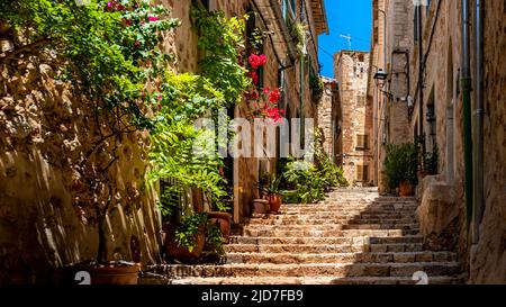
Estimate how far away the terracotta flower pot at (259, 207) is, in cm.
1167.2
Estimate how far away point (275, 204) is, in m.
12.125
